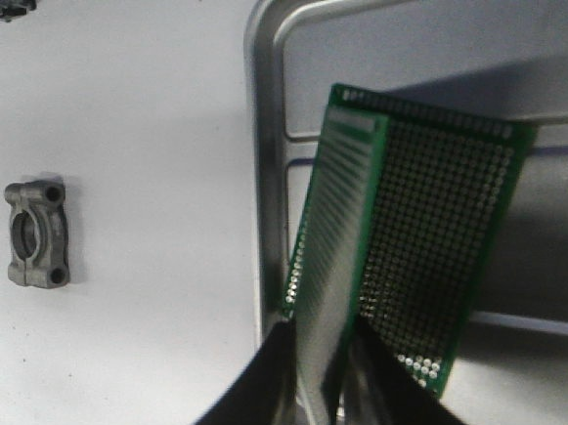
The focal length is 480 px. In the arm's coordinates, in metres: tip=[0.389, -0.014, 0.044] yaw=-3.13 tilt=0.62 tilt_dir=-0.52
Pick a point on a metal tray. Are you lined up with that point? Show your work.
Metal tray: pixel (538, 383)
Going straight down, the gripper lands at: (322, 355)
Gap right in the picture ≈ 0.042 m
Gap up in the picture ≈ -0.011 m
Picture right, in the arm's axes = (cos(yaw), sin(yaw)) = (cos(-3.13), sin(-3.13)) = (-1.000, -0.012)
Picture up, in the arm's axes = (-sin(yaw), cos(yaw)) = (0.012, -1.000)
Move = gap right × picture right + gap up × picture up = 0.042 × (-1.000, -0.012) + (-0.011) × (0.012, -1.000) = (-0.042, 0.010) m
Target = tip + move = (0.389, -0.014) + (-0.042, 0.010) = (0.347, -0.004) m
Length of the move = √((-0.042)² + 0.010²) = 0.043 m
Lined up (within 0.02 m)? 0.043 ≥ 0.02, so no
